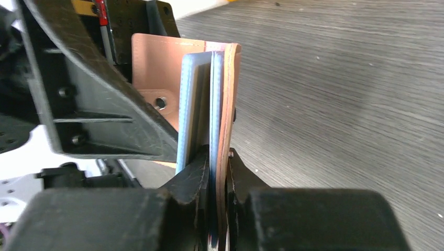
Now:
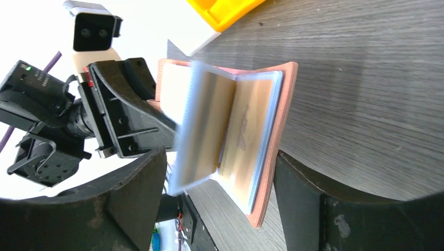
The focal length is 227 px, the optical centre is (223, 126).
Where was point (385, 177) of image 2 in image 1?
[404, 163]
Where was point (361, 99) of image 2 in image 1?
[389, 94]
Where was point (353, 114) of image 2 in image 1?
[378, 106]
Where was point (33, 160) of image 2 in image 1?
out of view
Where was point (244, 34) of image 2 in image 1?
[251, 10]
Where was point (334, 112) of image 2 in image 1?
[357, 102]
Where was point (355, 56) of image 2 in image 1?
[389, 54]
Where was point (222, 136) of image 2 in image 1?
moved
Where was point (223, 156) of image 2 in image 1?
moved
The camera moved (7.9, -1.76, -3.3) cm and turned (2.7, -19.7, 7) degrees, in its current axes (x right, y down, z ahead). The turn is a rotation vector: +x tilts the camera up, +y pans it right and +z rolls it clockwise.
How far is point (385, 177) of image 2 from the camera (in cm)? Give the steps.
Same point in image 1: (404, 163)
Lens distortion: small
With the camera's turn undone = (404, 163) rotated by (-2.7, 19.7, -7) degrees = (600, 155)
Parallax in x = 600 - 385 = 215 px
Pixels from centre = 600 - 223 = 377 px
Depth = (focal length * move right - pixels from centre * move ahead) / parallax = (227 * 7.9 - 377 * (-3.3)) / 215 = (1793.3 - (-1244.1)) / 215 = 3037.4 / 215 = 14.1 cm
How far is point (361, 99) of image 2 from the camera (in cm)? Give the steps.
Same point in image 1: (389, 94)
Lens distortion: small
With the camera's turn undone = (389, 94) rotated by (-2.7, 19.7, -7) degrees = (547, 59)
Parallax in x = 547 - 361 = 186 px
Pixels from centre = 547 - 223 = 324 px
Depth = (focal length * move right - pixels from centre * move ahead) / parallax = (227 * 7.9 - 324 * (-3.3)) / 186 = (1793.3 - (-1069.2)) / 186 = 2862.5 / 186 = 15.4 cm
